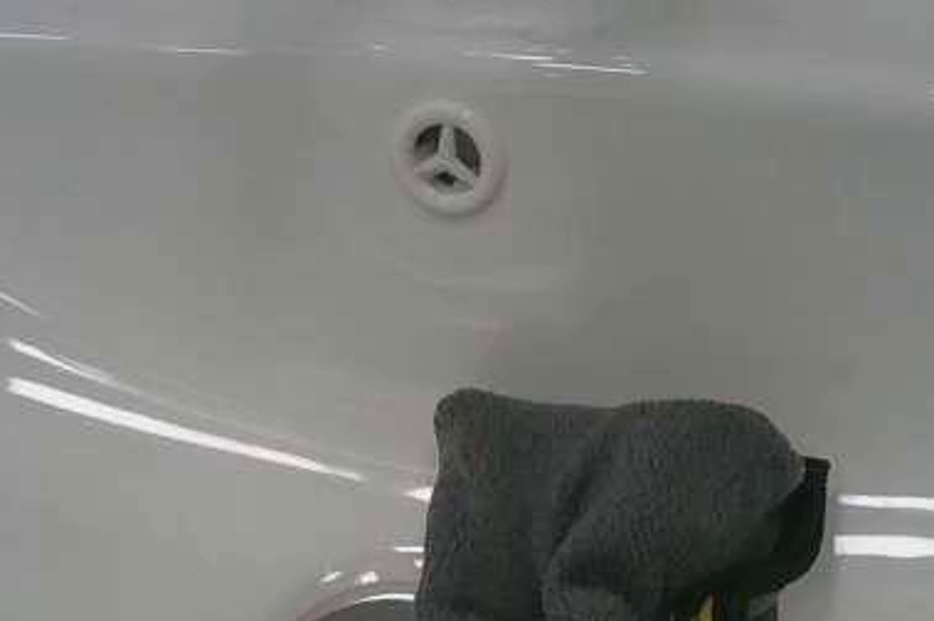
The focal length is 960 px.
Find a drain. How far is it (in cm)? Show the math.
Location: (444, 149)
Endpoints: (421, 106), (472, 210)
Apparent size = sqrt((472 - 421)**2 + (210 - 106)**2) = 116 px
Physical size ~ 2.7 cm
Distance = focal length * physical size / apparent size = 960 * 2.7 / 116 = 22.3 cm
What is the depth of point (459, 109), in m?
0.23
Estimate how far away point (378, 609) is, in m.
0.26
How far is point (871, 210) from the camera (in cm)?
20.8
